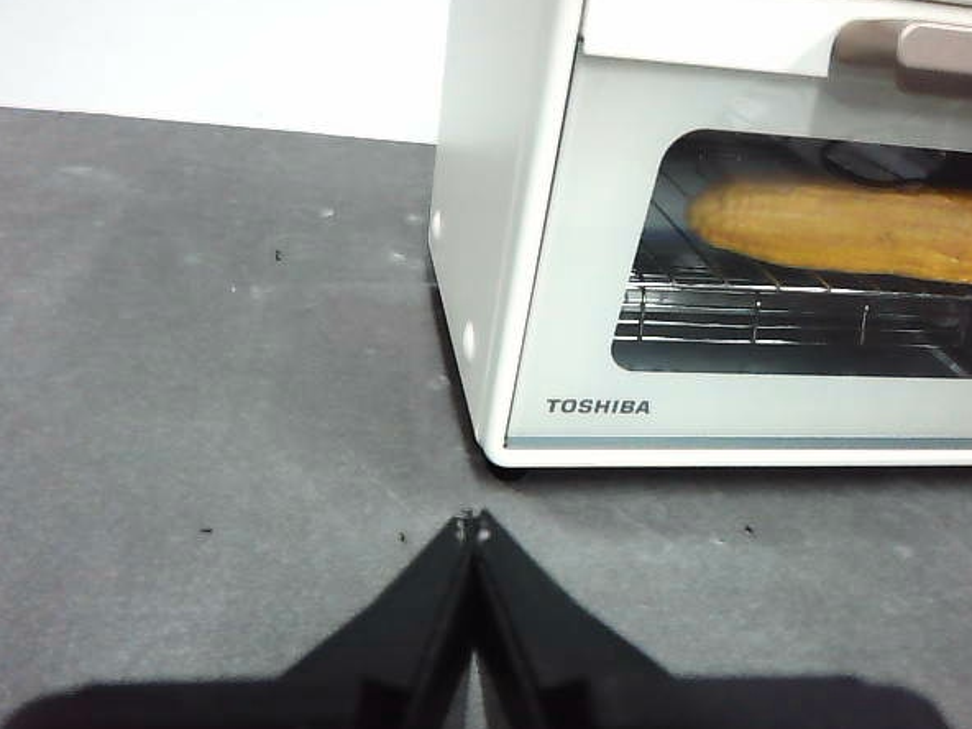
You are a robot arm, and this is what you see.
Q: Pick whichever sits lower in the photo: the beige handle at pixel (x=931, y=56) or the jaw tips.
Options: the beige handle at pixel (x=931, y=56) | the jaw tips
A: the jaw tips
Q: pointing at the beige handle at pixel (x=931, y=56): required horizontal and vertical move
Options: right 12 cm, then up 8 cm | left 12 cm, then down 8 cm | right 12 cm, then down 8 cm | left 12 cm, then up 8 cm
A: right 12 cm, then up 8 cm
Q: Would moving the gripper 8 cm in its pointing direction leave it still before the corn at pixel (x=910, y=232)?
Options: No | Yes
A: Yes
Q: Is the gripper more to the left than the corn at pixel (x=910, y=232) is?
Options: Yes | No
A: Yes
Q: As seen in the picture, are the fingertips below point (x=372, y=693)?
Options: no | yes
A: no
